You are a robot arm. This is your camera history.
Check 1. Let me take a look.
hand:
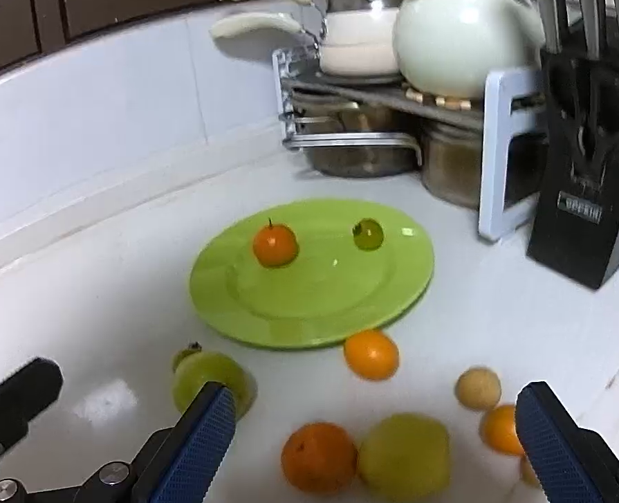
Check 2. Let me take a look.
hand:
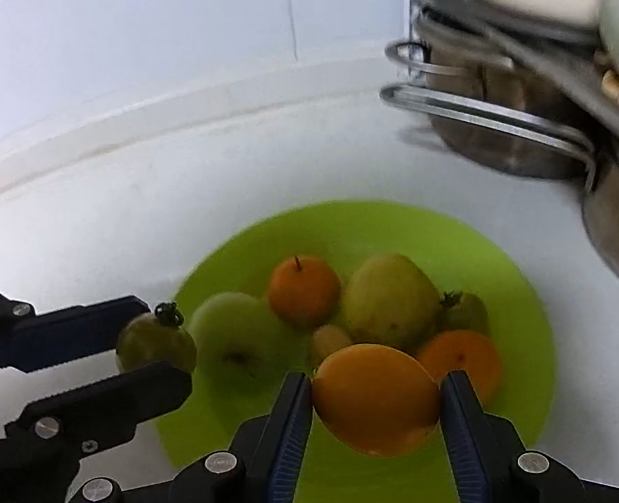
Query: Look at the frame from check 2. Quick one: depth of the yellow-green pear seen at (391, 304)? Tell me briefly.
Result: It's about 201 millimeters away.
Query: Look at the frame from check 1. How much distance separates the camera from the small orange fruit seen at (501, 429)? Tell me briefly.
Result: That's 206 millimeters.
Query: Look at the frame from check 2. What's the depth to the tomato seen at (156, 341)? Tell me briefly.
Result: It's about 130 millimeters away.
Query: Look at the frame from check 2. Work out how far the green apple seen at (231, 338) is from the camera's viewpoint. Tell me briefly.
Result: The green apple seen at (231, 338) sits about 199 millimeters away.
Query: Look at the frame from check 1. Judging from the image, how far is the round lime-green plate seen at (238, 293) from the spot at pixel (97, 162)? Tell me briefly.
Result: My estimate is 350 millimeters.
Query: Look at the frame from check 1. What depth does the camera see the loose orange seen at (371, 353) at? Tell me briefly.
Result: Approximately 269 millimeters.
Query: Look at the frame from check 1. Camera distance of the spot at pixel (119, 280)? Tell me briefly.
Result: 435 millimeters, roughly.
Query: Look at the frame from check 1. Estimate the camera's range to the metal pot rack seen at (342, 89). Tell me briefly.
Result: Somewhere near 487 millimeters.
